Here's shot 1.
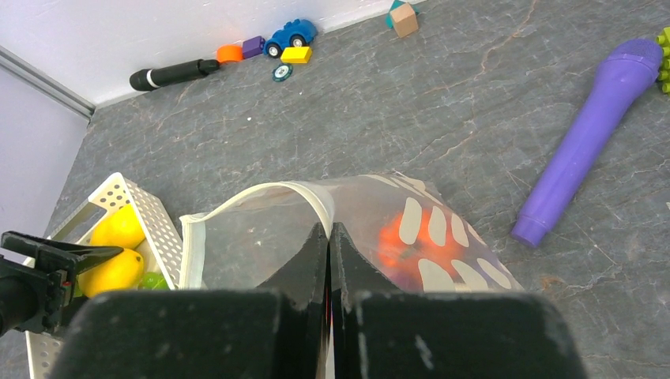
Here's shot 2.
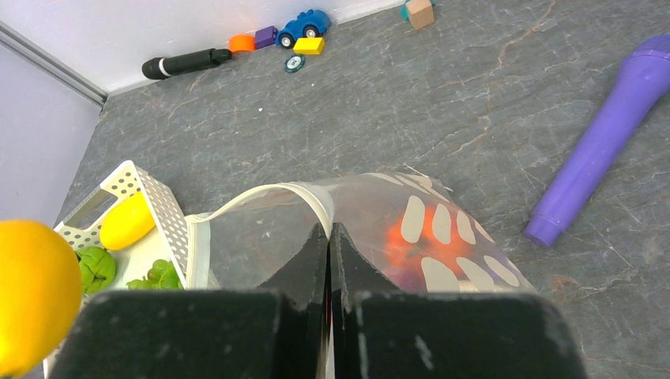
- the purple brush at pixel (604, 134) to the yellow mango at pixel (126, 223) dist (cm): 60.0
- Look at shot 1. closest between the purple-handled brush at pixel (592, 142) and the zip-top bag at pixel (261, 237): zip-top bag
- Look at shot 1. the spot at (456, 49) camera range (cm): 46.4
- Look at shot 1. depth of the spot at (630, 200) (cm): 31.5
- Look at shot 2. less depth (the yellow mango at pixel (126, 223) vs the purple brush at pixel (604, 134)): purple brush
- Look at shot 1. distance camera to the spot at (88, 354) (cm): 3.0
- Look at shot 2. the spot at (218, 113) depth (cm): 61.0
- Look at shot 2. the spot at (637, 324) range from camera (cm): 27.6
